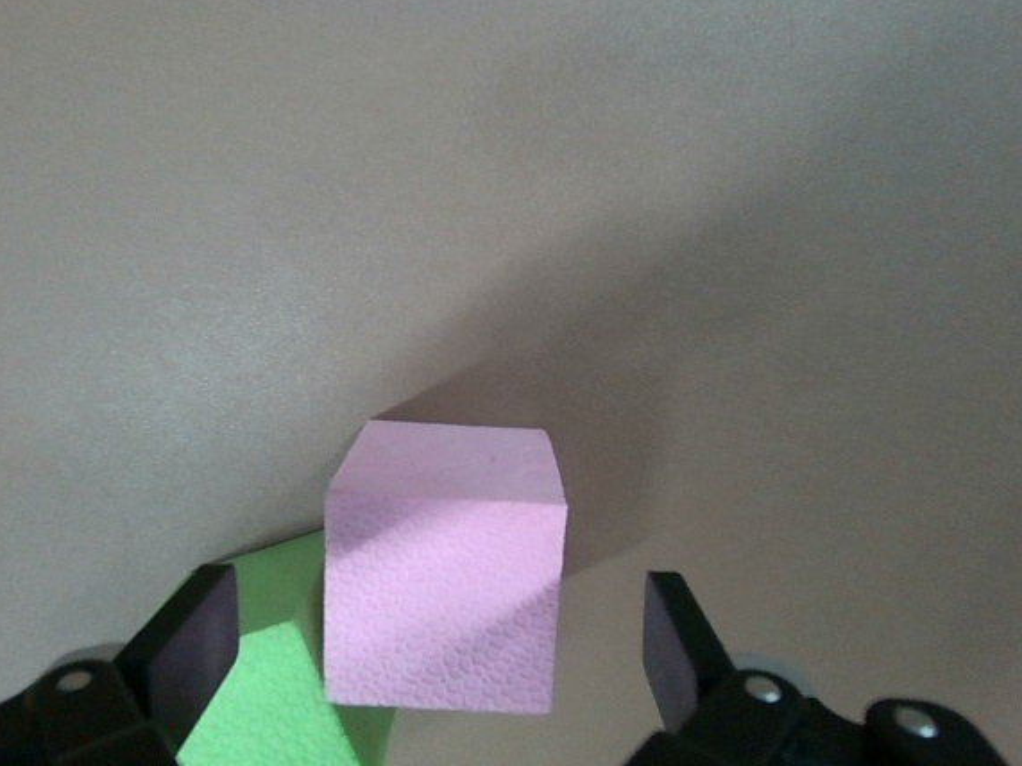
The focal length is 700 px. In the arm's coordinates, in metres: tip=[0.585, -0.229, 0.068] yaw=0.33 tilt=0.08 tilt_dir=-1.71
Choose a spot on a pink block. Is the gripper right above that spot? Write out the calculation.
Pink block: at (446, 516)
Spot straight below the gripper: (446, 582)
Gap right in the image: about 0.001 m
Gap up in the image: about 0.018 m
Image right, in the arm's axes = (cos(yaw), sin(yaw)) = (cos(0.33), sin(0.33)) = (0.946, 0.324)
Image up, in the arm's axes = (-sin(yaw), cos(yaw)) = (-0.324, 0.946)
Move = gap right * image right + gap up * image up = 0.001 * (0.946, 0.324) + 0.018 * (-0.324, 0.946) = (-0.005, 0.017) m
Goal = tip + move = (0.585, -0.229) + (-0.005, 0.017) = (0.580, -0.212) m
Distance to move = sqrt((-0.005)^2 + 0.017^2) = 0.018 m
Lined up (within 0.02 m)? 0.018 < 0.02, so yes
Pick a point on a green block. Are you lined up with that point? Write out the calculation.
Green block: at (271, 716)
Spot straight below the gripper: (446, 582)
Gap right in the image: about -0.050 m
Gap up in the image: about -0.043 m
Image right, in the arm's axes = (cos(yaw), sin(yaw)) = (cos(0.33), sin(0.33)) = (0.946, 0.324)
Image up, in the arm's axes = (-sin(yaw), cos(yaw)) = (-0.324, 0.946)
Move = gap right * image right + gap up * image up = -0.050 * (0.946, 0.324) + (-0.043) * (-0.324, 0.946) = (-0.033, -0.057) m
Goal = tip + move = (0.585, -0.229) + (-0.033, -0.057) = (0.552, -0.286) m
Distance to move = sqrt((-0.033)^2 + (-0.057)^2) = 0.066 m
Lined up (within 0.02 m)? 0.066 >= 0.02, so no
